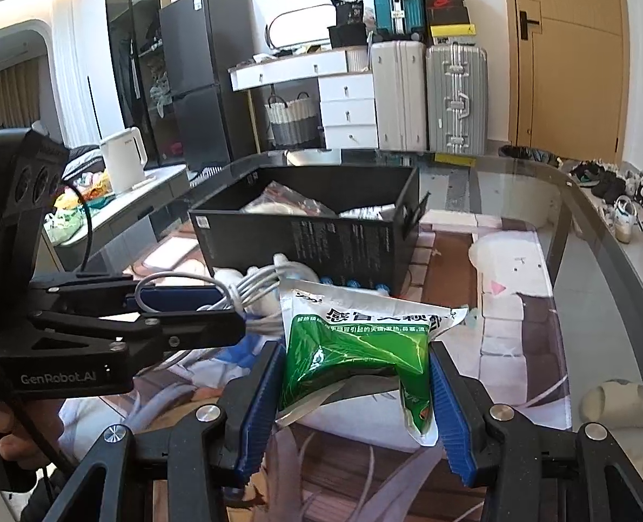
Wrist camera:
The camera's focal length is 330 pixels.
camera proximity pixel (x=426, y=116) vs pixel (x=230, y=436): pixel (x=230, y=436)
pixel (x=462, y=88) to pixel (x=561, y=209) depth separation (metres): 1.15
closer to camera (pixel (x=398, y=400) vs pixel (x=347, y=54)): pixel (x=398, y=400)
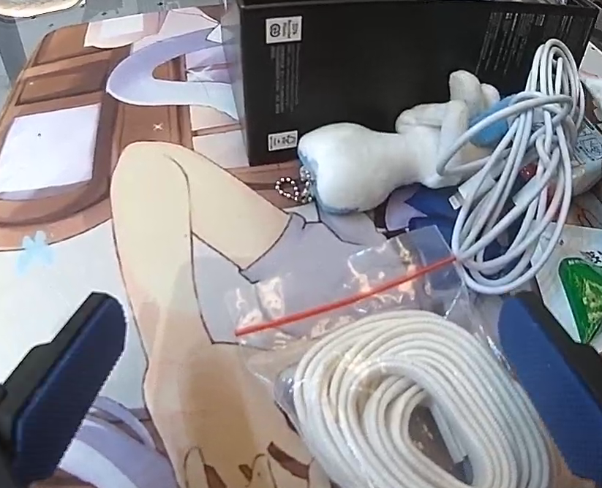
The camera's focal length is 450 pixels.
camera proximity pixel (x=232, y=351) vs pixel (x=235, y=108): pixel (x=232, y=351)
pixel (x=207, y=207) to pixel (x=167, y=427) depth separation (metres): 0.05
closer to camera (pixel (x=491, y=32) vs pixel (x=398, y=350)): pixel (x=398, y=350)
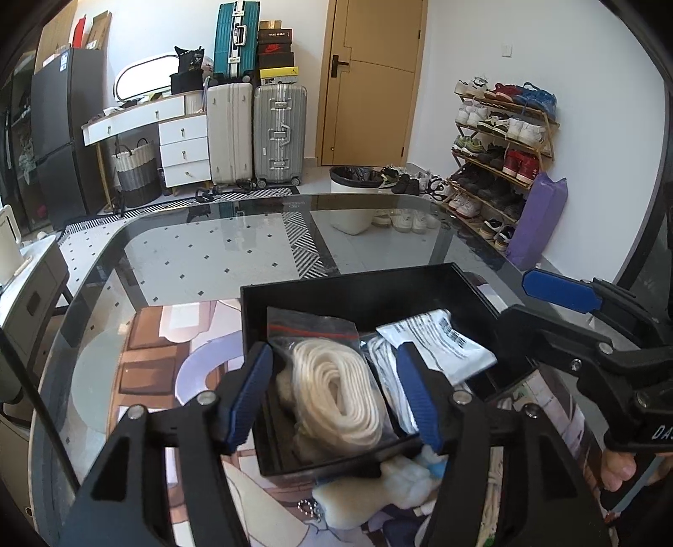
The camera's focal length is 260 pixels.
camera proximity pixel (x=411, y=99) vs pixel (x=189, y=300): pixel (x=189, y=300)
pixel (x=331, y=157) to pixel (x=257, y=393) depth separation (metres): 2.07
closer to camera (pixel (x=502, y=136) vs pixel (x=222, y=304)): pixel (x=222, y=304)
